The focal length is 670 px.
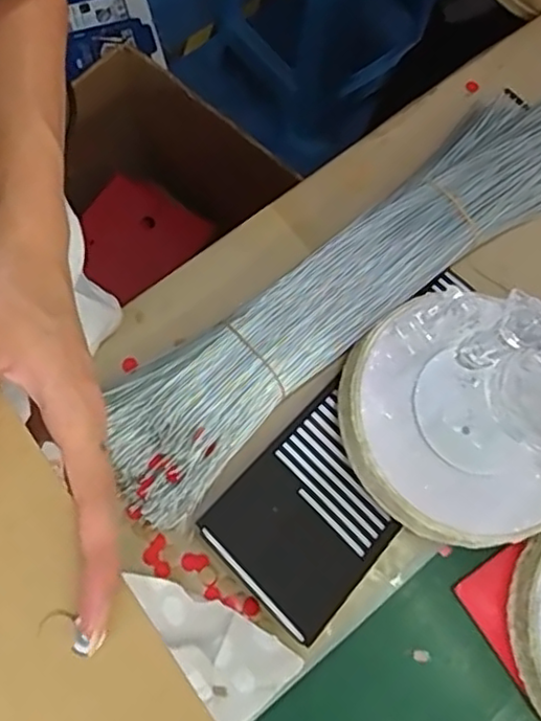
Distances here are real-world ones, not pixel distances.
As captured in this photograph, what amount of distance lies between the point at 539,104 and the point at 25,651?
687 millimetres

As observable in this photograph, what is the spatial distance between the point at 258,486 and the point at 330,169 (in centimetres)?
33.6

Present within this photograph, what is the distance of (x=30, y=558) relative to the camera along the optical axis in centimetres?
25.9

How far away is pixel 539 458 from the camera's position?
1.894 ft

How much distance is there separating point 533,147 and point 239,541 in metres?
0.462

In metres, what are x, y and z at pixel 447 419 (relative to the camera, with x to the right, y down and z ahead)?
(0.145, 0.045, 0.579)

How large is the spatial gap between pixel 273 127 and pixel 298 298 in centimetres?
99.8

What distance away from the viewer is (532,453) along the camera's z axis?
1.882 ft

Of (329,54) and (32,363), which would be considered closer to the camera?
(32,363)

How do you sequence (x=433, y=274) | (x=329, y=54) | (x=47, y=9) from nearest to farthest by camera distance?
(x=47, y=9)
(x=433, y=274)
(x=329, y=54)

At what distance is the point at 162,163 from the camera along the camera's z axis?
4.176ft

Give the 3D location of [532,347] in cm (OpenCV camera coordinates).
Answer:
(15.0, -1.0, 40.0)

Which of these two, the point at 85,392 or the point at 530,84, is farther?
the point at 530,84

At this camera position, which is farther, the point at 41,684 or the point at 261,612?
the point at 261,612

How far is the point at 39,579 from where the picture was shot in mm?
258

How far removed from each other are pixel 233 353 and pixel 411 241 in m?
0.197

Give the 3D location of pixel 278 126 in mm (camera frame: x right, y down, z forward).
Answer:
(19, -535, 1465)

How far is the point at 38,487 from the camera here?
26.4 centimetres

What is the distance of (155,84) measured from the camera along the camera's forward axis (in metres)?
1.074

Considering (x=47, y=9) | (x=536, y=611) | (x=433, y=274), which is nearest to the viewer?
(x=47, y=9)

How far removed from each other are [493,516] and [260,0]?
1.621 m

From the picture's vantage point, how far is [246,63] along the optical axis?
146.2 cm

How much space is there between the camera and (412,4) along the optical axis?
138.1cm
